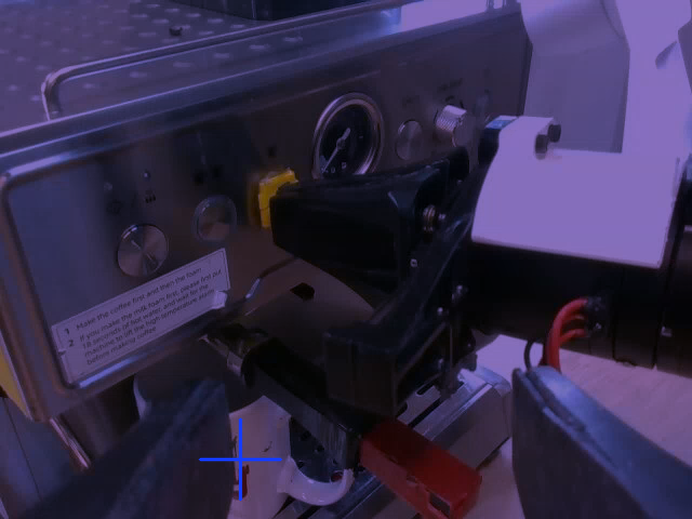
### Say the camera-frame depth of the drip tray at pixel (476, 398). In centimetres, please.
47.8

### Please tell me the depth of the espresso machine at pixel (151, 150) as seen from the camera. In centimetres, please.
21.7

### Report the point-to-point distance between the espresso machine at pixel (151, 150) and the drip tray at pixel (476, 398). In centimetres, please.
33.0

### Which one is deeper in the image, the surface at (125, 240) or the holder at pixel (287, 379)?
holder at pixel (287, 379)

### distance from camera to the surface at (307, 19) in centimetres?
26.2

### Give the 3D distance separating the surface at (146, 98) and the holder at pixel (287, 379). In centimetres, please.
13.2

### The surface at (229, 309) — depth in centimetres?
27.2

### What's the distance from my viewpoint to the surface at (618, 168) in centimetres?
18.1

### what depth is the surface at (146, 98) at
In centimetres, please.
21.1

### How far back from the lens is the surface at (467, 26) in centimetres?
31.7

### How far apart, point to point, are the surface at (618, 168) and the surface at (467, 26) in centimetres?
16.4

